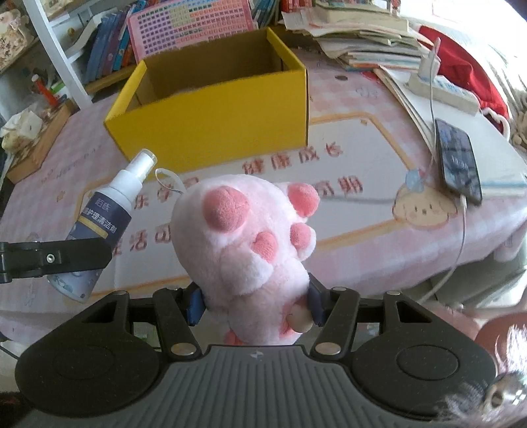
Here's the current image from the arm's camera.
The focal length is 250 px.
Can you estimate how wide the pink plush paw @ column 226, row 207 actually is? (Unit: cm)
=> Close to 1.8cm.
How far does the camera sit from the pink plush paw @ column 226, row 207? (Unit: cm)
=> Depth: 9.2cm.
I want to know how far the yellow box @ column 229, row 98 is from the pink plush paw @ column 226, row 207. (Unit: cm)
=> Somewhere around 19.7cm.
